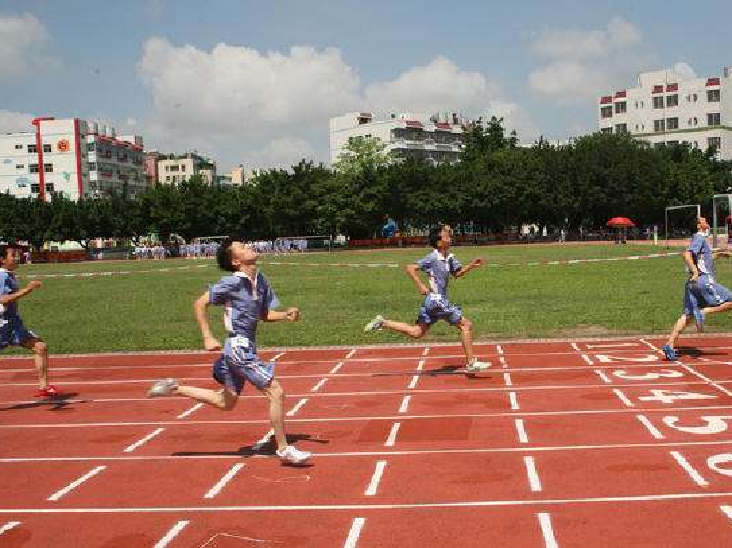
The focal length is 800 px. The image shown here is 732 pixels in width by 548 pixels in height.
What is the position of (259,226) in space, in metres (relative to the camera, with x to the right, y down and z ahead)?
(-10.51, -4.66, 79.64)

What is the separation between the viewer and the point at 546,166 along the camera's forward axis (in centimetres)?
7343

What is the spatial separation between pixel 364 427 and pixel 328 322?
8.69 metres

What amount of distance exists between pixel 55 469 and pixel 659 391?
6.10 meters

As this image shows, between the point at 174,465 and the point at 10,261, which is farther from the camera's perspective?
the point at 10,261

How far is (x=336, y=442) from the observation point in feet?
23.9

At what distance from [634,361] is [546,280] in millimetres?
14773

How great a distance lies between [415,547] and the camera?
4.84 metres

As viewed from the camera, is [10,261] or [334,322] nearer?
[10,261]

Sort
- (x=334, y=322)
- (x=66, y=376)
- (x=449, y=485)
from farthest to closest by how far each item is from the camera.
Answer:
(x=334, y=322)
(x=66, y=376)
(x=449, y=485)

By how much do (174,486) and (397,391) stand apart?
12.0 feet

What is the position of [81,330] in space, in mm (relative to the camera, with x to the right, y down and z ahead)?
(-5830, 1161, 16654)

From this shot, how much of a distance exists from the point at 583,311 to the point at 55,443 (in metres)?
11.3

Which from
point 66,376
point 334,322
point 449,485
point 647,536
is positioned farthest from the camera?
point 334,322

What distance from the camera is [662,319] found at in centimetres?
1443

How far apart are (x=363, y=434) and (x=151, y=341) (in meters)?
7.81

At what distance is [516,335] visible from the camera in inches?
523

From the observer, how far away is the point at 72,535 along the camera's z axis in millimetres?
5292

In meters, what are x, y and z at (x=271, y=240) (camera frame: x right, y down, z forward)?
(-9.36, -3.35, 80.04)

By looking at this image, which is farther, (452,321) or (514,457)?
(452,321)

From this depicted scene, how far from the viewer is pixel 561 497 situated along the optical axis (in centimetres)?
557

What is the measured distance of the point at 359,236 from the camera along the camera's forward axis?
76375 mm

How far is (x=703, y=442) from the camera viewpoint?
6.69 m
